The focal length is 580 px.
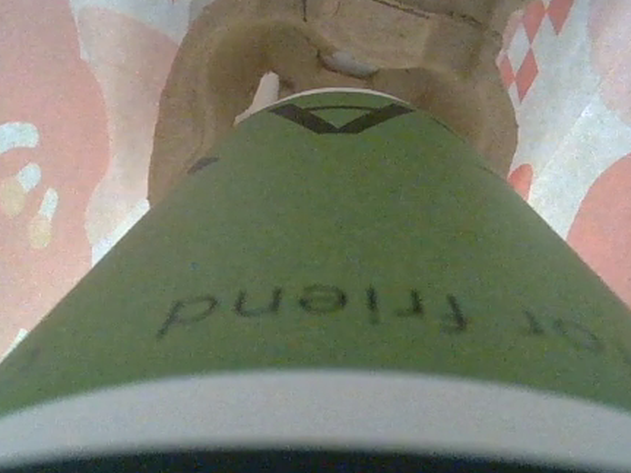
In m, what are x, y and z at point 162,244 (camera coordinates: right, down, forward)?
(-0.020, 0.001, 0.076)

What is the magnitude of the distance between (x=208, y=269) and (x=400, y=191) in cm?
3.1

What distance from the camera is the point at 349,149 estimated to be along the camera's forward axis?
9.5 centimetres

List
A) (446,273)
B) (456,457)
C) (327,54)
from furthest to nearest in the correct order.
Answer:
(327,54) > (446,273) > (456,457)

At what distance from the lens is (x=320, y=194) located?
0.263ft

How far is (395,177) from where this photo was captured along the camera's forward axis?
0.09 metres

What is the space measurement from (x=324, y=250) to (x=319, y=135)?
3.9 centimetres

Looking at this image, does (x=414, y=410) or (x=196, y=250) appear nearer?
(x=414, y=410)

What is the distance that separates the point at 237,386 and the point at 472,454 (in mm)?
20

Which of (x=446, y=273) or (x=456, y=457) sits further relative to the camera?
(x=446, y=273)

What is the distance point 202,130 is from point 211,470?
0.14 m

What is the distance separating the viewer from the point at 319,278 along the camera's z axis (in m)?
0.06

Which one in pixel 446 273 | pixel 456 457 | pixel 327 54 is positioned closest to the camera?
pixel 456 457

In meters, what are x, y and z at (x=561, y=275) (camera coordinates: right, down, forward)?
(0.031, 0.005, 0.072)

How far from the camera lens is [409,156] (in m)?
0.09

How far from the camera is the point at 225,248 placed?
0.07 meters

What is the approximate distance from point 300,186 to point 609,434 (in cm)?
5.0

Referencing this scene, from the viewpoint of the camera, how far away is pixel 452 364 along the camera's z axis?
0.172ft

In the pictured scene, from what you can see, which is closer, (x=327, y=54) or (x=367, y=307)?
(x=367, y=307)

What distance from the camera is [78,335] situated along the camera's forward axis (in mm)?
62

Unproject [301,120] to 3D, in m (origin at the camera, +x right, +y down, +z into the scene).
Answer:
(-0.003, -0.022, 0.110)

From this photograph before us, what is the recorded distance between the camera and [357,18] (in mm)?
155

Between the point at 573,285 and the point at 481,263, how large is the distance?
0.040 feet
